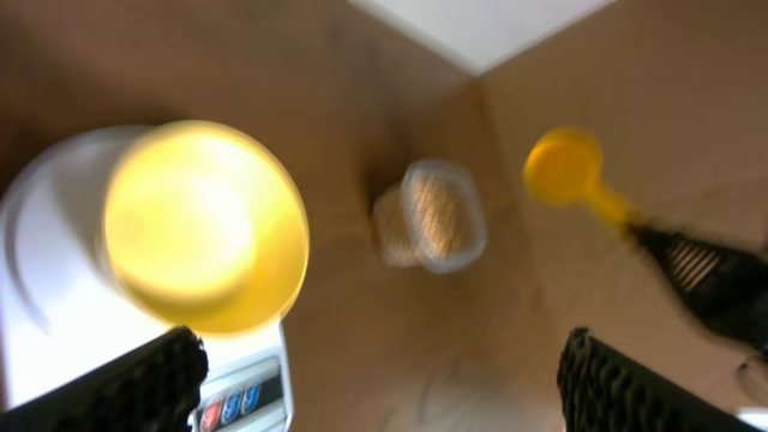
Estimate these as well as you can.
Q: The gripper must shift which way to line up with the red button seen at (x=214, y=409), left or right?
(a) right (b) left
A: b
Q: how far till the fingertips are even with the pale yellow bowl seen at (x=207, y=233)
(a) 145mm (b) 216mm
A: a
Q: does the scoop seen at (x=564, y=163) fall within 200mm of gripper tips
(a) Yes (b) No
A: b
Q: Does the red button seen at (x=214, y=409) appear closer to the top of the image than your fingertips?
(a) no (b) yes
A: a
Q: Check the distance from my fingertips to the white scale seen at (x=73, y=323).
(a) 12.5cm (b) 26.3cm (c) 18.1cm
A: c
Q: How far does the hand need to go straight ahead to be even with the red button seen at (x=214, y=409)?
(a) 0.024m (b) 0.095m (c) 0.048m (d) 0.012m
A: b
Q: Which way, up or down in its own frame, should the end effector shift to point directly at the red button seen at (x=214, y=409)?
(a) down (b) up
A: a
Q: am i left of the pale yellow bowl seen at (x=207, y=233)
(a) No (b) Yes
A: a
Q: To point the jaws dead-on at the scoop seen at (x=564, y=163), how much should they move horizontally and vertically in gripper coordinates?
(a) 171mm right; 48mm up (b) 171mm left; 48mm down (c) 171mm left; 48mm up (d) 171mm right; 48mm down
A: d
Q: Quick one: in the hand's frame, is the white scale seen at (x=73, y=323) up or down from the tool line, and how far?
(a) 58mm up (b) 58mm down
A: b
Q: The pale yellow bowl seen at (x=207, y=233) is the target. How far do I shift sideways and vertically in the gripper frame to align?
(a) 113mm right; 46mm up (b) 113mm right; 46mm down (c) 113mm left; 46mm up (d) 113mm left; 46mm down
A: d
